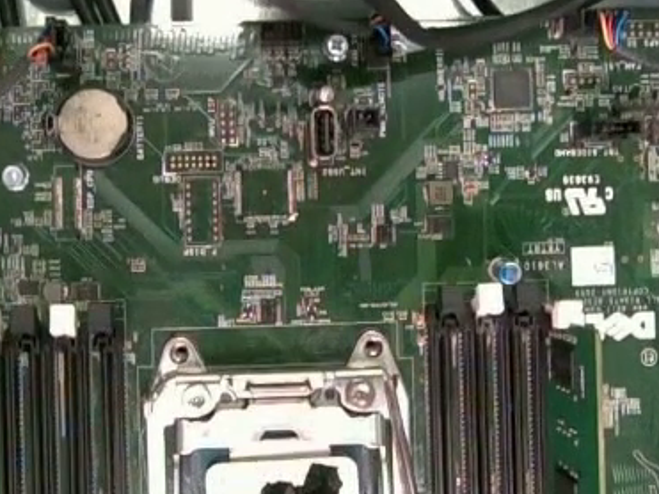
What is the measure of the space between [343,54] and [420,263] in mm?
66

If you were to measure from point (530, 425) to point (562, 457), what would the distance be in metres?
0.01

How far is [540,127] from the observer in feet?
0.71

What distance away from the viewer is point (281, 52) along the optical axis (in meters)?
0.21

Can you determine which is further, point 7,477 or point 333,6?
point 333,6

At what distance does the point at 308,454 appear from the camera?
20.0 cm

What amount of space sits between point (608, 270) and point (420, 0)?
0.331ft

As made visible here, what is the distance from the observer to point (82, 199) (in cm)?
20.0

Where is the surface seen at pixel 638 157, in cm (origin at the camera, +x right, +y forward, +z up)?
(9.2, 22.0, 2.7)

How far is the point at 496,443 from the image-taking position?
0.694 ft

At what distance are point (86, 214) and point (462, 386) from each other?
12.0cm

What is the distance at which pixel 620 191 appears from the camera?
0.719ft

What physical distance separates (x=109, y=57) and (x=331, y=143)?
70 mm

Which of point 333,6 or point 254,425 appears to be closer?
point 254,425

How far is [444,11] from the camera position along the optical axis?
0.739 ft

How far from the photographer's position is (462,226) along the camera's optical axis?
0.21 meters

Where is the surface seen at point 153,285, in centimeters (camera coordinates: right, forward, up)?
(-5.1, 20.2, -1.1)

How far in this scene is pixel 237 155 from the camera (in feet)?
0.67

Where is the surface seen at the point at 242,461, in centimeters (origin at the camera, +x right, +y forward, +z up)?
(-2.5, 19.8, -6.0)

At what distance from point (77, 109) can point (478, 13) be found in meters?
0.13

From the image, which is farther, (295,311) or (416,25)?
(295,311)
